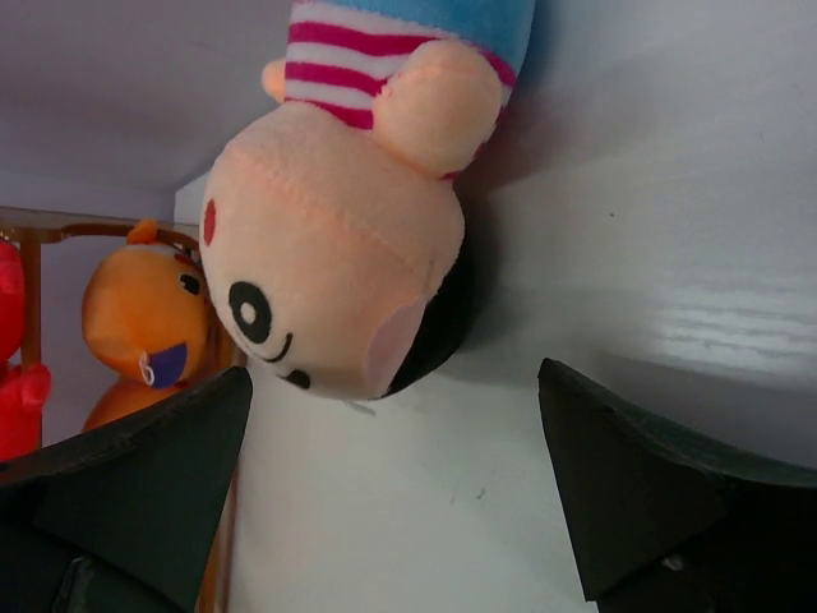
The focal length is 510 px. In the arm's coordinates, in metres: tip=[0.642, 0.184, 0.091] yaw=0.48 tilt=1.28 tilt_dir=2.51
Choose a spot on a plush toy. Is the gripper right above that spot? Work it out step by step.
Plush toy: at (333, 226)
Spot straight below the gripper: (393, 375)
Offset right in the picture ≈ 0.006 m (as if seen from straight overhead; perspective puts the point's pixel left of the landing spot)
Offset up in the picture ≈ 0.041 m
Picture right, in the arm's axes = (cos(yaw), sin(yaw)) = (cos(0.48), sin(0.48)) = (0.887, 0.462)
Picture up, in the arm's axes = (-sin(yaw), cos(yaw)) = (-0.462, 0.887)
Move = offset right · picture right + offset up · picture up = 0.006 · (0.887, 0.462) + 0.041 · (-0.462, 0.887) = (-0.014, 0.039) m
New position = tip + move = (0.642, 0.184) + (-0.014, 0.039) = (0.628, 0.223) m
Distance to move = √((-0.014)² + 0.039²) = 0.041 m
Lined up (within 0.02 m)? 0.041 ≥ 0.02, so no
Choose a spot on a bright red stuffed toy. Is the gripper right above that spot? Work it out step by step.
Bright red stuffed toy: at (23, 388)
Spot straight below the gripper: (393, 375)
Offset right in the picture ≈ -0.299 m
Offset up in the picture ≈ -0.001 m
Picture right, in the arm's axes = (cos(yaw), sin(yaw)) = (cos(0.48), sin(0.48)) = (0.887, 0.462)
Picture up, in the arm's axes = (-sin(yaw), cos(yaw)) = (-0.462, 0.887)
Move = offset right · picture right + offset up · picture up = -0.299 · (0.887, 0.462) + (-0.001) · (-0.462, 0.887) = (-0.265, -0.139) m
New position = tip + move = (0.642, 0.184) + (-0.265, -0.139) = (0.377, 0.045) m
Distance to move = √((-0.265)² + (-0.139)²) = 0.299 m
Lined up (within 0.02 m)? 0.299 ≥ 0.02, so no
